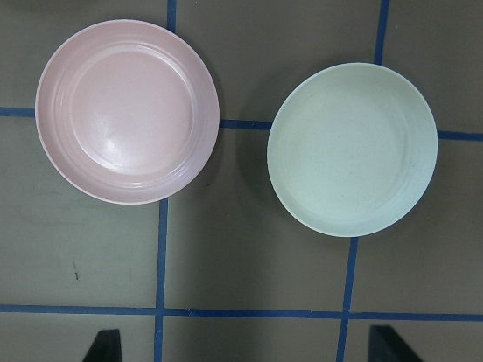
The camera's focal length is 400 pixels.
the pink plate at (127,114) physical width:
203 mm
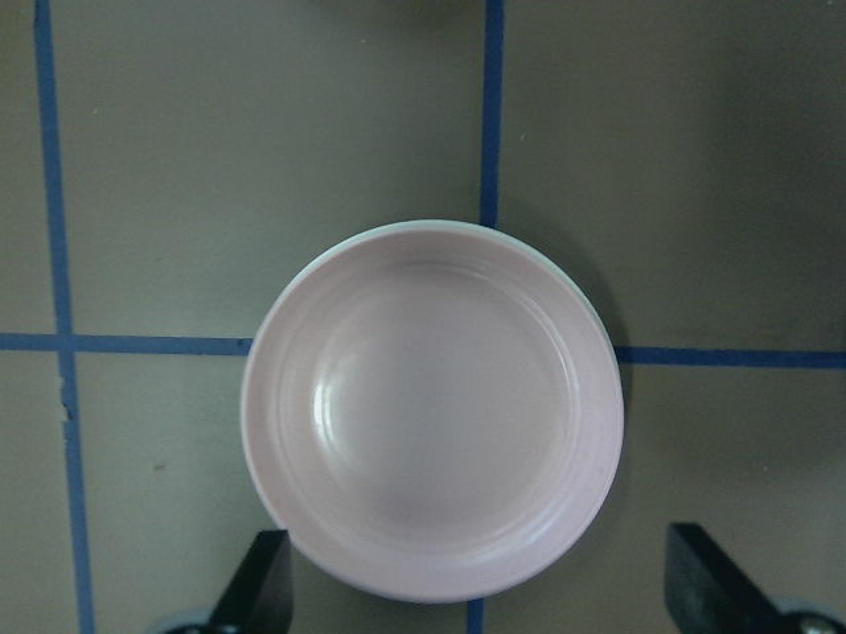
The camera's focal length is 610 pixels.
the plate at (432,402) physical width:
213 mm
